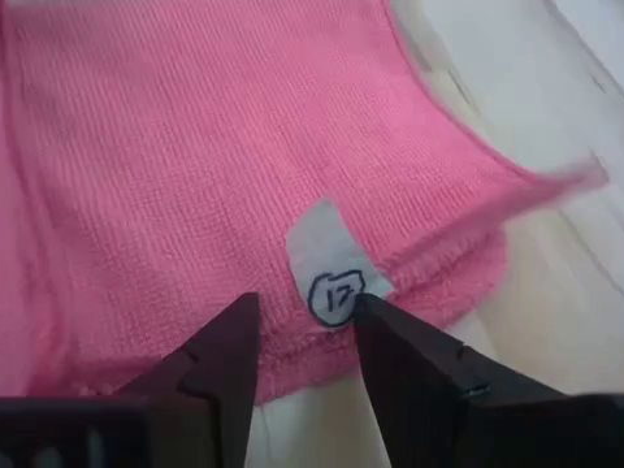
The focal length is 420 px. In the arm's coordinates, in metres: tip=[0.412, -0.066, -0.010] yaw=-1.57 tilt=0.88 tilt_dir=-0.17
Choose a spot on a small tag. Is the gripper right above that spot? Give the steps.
Small tag: pixel (330, 271)
Where the gripper would land: (308, 309)
Offset right in the image ≈ 0.006 m
Offset up in the image ≈ 0.011 m
Image right, in the arm's axes = (cos(yaw), sin(yaw)) = (cos(-1.57), sin(-1.57)) = (0.001, -1.000)
Image up, in the arm's axes = (-sin(yaw), cos(yaw)) = (1.000, 0.001)
Move = offset right × image right + offset up × image up = 0.006 × (0.001, -1.000) + 0.011 × (1.000, 0.001) = (0.011, -0.006) m
Goal = tip + move = (0.412, -0.066) + (0.011, -0.006) = (0.423, -0.072) m
Length of the move = √(0.011² + (-0.006)²) = 0.013 m
Lined up (within 0.02 m)? 0.013 < 0.02, so yes
